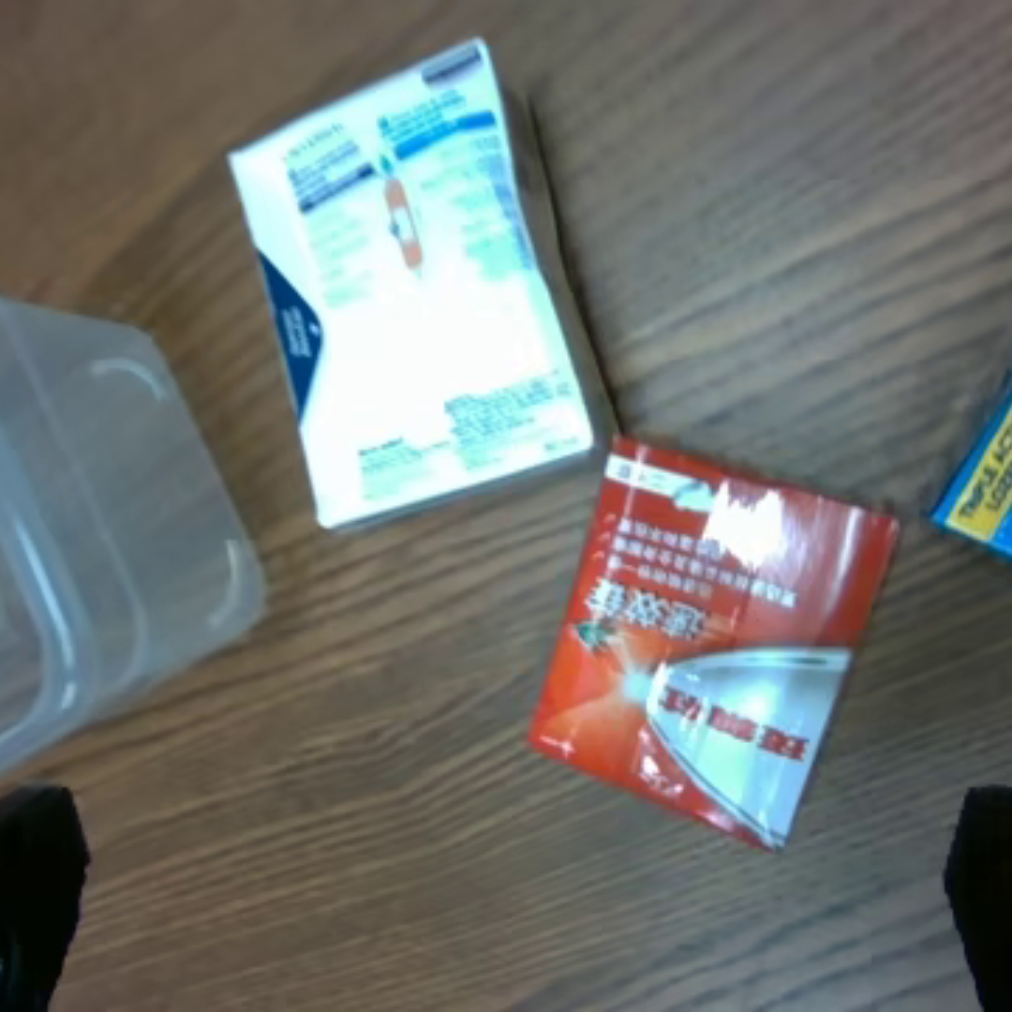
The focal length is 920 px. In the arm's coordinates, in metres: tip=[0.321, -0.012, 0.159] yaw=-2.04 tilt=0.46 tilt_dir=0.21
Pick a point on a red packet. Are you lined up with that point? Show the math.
Red packet: at (732, 566)
Going straight down, the gripper lands at: (675, 604)
Error right in the picture ≈ 0.014 m
Error up in the picture ≈ 0.010 m
Picture right, in the arm's axes = (cos(yaw), sin(yaw)) = (cos(-2.04), sin(-2.04)) = (-0.452, -0.892)
Picture up, in the arm's axes = (-sin(yaw), cos(yaw)) = (0.892, -0.452)
Move = error right × picture right + error up × picture up = 0.014 × (-0.452, -0.892) + 0.010 × (0.892, -0.452) = (0.003, -0.017) m
Target = tip + move = (0.321, -0.012) + (0.003, -0.017) = (0.324, -0.029) m
Length of the move = √(0.003² + (-0.017)²) = 0.017 m
Lined up (within 0.02 m)? 0.017 < 0.02, so yes
